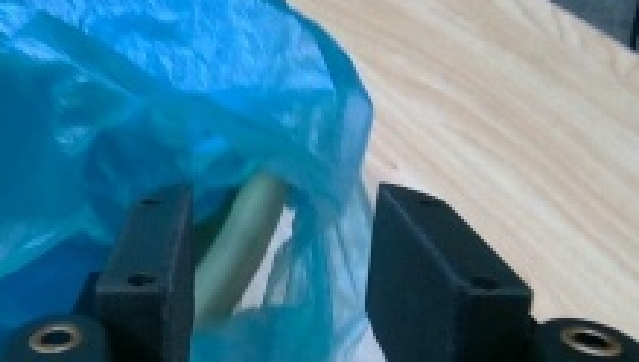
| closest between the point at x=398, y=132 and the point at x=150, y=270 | The point at x=150, y=270 |
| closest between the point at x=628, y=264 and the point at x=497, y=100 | The point at x=628, y=264 |
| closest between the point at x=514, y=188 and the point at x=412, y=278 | The point at x=412, y=278 |
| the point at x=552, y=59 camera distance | 45.6 cm |
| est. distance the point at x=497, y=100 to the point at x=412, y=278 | 36.3 cm |
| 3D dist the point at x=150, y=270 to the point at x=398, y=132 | 34.7 cm |
